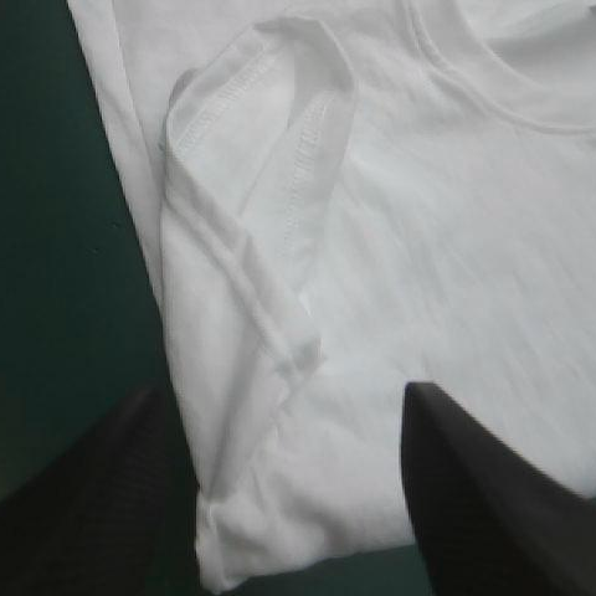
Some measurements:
### Quick one: tapping the curved neckline at pixel (508, 99) to move it farther from the short sleeve at pixel (247, 188). left or right side, as seen in the image?
left

### Suppose the camera were aimed squarely at the short sleeve at pixel (247, 188). Which way, left or right, should it pan to center the curved neckline at pixel (508, 99)?
right

